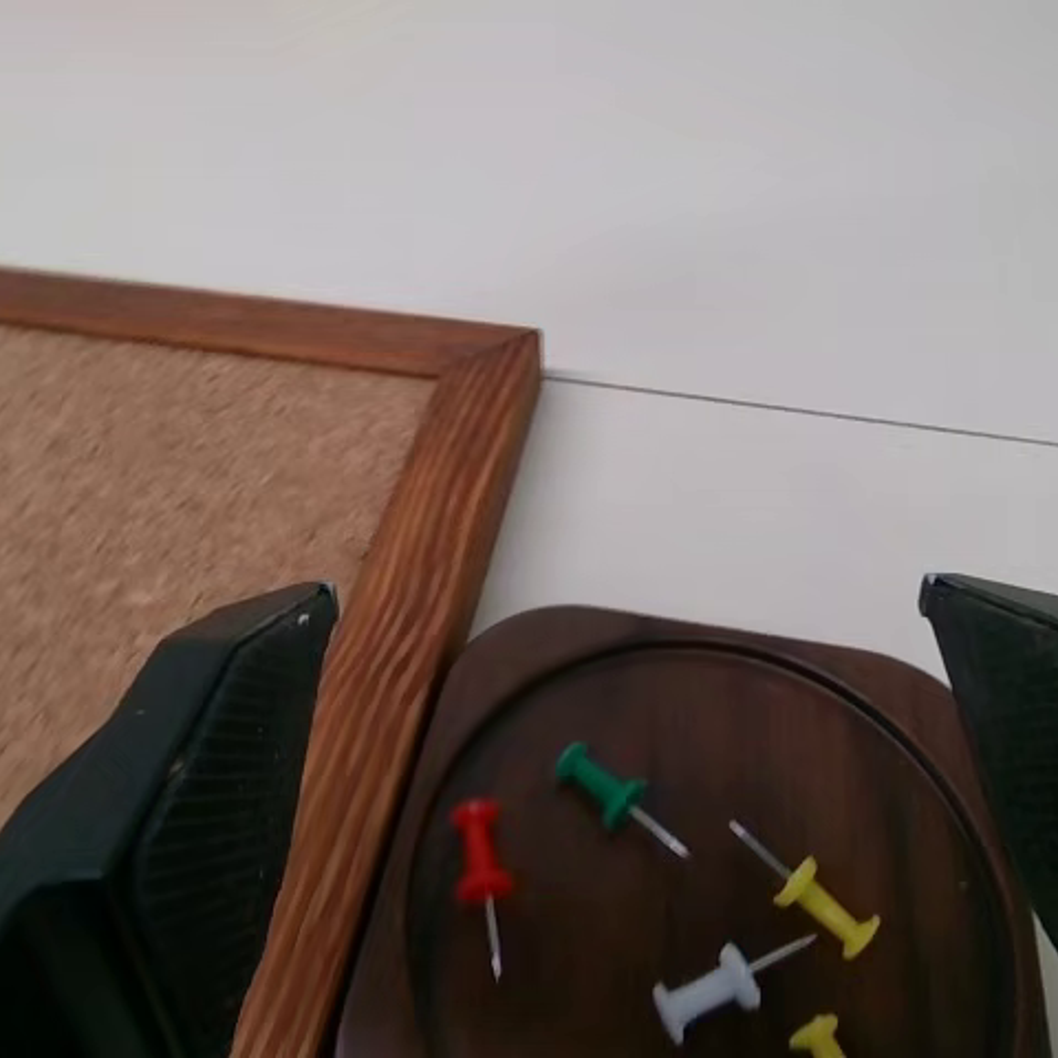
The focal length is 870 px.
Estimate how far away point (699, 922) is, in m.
0.124
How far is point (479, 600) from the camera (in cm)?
16.4
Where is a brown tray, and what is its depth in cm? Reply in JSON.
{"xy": [832, 748], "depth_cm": 13.7}
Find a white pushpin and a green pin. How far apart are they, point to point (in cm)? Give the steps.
White pushpin: pixel (728, 981), depth ≈ 11.9 cm
Green pin: pixel (616, 794), depth ≈ 13.3 cm
Offset in the image plane ≈ 2.6 cm
Depth offset = 13.3 − 11.9 = 1.4 cm
Distance = √(offset in the image plane² + depth offset²) = √(2.6² + 1.4²) = 3.0 cm
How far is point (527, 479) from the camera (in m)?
0.181
